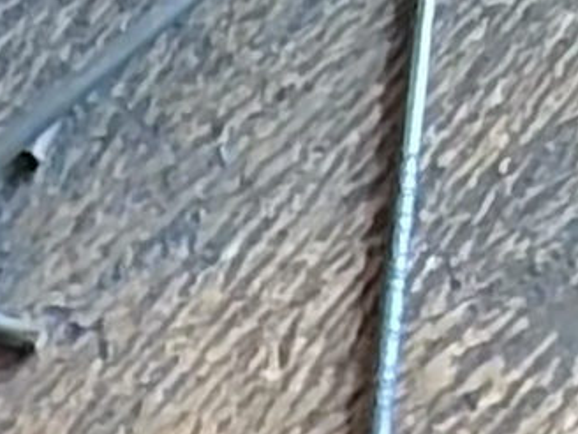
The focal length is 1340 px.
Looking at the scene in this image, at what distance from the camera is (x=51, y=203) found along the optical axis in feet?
2.153

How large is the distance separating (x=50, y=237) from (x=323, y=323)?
0.452 feet

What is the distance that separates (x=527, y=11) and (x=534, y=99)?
49 mm

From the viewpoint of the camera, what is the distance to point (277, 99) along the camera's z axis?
0.667 m

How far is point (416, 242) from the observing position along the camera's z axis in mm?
631

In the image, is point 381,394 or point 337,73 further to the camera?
point 337,73

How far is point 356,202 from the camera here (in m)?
0.643

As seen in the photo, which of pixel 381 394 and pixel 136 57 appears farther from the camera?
pixel 136 57

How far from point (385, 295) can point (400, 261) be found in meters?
0.018

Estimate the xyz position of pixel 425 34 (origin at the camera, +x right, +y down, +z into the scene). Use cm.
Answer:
(6.8, -9.0, 66.2)

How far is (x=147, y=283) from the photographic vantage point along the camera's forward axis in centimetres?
64.0

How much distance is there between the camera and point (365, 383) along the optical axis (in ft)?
2.003

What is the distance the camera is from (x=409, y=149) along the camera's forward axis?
643 mm

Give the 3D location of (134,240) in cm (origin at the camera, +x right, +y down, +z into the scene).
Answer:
(-7.3, 1.1, 64.8)

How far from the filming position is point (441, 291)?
62.3 cm

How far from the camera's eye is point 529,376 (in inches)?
23.92

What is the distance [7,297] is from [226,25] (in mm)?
171

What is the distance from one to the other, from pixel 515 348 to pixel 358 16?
18.6cm

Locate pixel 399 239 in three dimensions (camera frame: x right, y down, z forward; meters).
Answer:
(0.051, 0.010, 0.625)

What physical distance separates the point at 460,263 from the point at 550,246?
4.4cm
